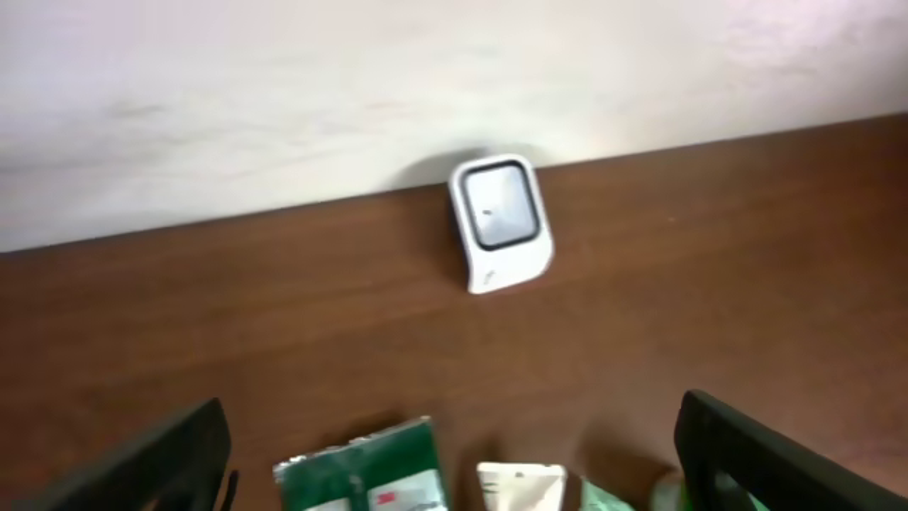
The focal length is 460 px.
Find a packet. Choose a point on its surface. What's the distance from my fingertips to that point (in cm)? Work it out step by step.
Where the fingertips would meet: at (450, 420), depth ≈ 9.5 cm
Packet: at (521, 484), depth ≈ 40.2 cm
Forward = object depth - fingertip depth = 40.2 - 9.5 = 30.7 cm
Right of the fingertips ≈ 5.9 cm
Down from the fingertips ≈ 16.5 cm
Straight-line distance = sqrt(forward^2 + right^2 + down^2) = sqrt(30.7^2 + 5.9^2 + 16.5^2) = 35.3 cm
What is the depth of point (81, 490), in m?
0.064
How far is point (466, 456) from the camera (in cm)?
44.3
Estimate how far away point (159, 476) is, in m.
0.073
